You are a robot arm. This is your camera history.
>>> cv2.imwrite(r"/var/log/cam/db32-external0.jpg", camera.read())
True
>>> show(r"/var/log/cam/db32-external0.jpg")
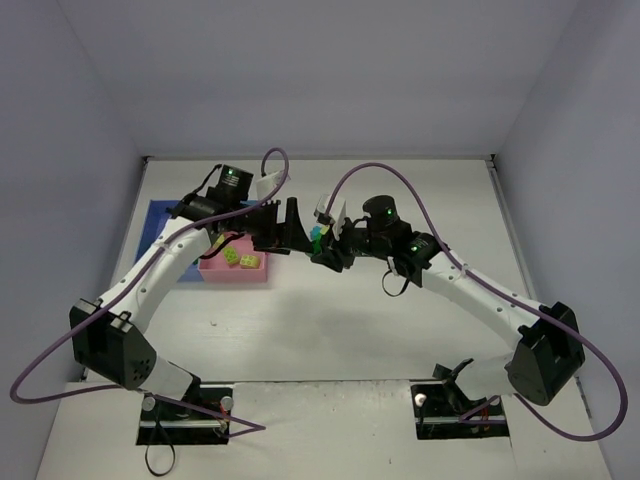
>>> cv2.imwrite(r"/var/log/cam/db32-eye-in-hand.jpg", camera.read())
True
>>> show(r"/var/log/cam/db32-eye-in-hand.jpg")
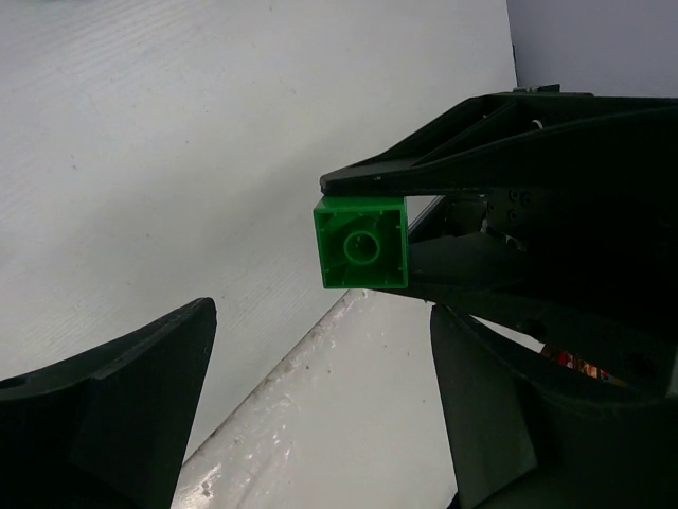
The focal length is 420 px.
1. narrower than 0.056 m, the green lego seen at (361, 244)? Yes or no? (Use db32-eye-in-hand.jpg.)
yes
